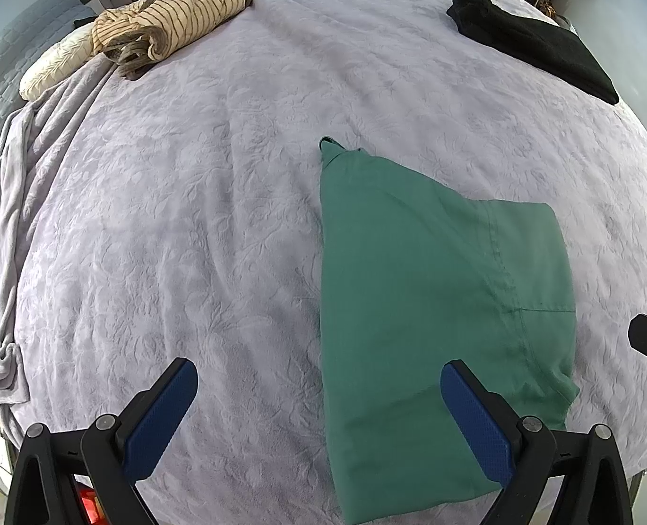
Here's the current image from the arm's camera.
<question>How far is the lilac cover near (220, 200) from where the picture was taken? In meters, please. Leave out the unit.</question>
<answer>0.346</answer>
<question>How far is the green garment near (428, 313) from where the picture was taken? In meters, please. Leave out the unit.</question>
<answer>0.228</answer>
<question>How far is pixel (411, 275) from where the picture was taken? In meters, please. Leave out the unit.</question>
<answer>0.237</answer>
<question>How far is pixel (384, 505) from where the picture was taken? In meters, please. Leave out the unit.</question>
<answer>0.173</answer>
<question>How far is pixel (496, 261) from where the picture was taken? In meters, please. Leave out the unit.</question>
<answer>0.248</answer>
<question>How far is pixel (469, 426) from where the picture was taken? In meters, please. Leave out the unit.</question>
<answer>0.079</answer>
